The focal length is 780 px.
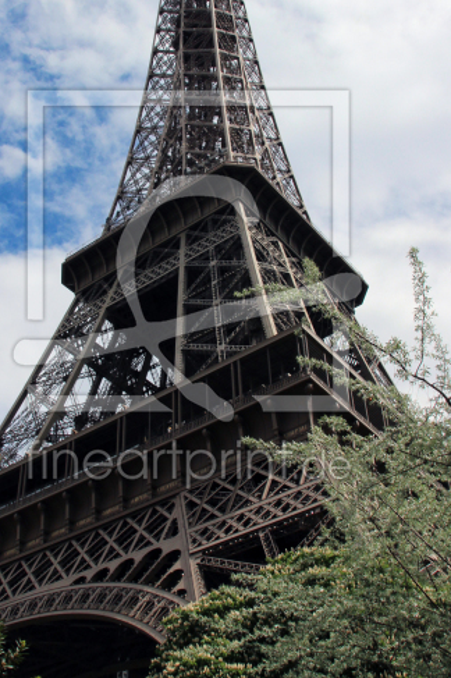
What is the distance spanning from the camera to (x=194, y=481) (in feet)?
71.1

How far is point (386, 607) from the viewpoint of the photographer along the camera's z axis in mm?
8848

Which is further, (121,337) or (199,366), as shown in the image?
(121,337)

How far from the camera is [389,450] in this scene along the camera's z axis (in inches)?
404

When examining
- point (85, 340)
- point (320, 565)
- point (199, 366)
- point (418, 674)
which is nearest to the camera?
point (418, 674)

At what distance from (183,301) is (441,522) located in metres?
22.2

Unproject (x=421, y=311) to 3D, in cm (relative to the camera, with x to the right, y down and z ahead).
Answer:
(230, -34, 932)

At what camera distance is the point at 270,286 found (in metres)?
10.3

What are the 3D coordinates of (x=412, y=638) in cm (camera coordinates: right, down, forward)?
(194, 310, 844)

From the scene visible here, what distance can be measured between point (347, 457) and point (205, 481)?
12065 millimetres

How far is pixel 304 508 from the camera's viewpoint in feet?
56.9

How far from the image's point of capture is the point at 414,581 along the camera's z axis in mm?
8625

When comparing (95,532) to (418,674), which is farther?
(95,532)

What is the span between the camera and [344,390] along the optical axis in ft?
72.5

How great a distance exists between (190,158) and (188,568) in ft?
95.0

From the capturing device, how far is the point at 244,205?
34981mm

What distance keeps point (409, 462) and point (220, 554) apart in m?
10.6

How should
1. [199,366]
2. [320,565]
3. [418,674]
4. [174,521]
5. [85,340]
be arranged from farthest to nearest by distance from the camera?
1. [85,340]
2. [199,366]
3. [174,521]
4. [320,565]
5. [418,674]

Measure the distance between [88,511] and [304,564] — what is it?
11.1 metres

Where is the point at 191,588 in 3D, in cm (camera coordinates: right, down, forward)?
(-76, 540, 1733)

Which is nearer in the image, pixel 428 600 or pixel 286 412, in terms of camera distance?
pixel 428 600

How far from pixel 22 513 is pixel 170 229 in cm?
1622

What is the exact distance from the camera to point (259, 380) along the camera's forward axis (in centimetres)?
2466
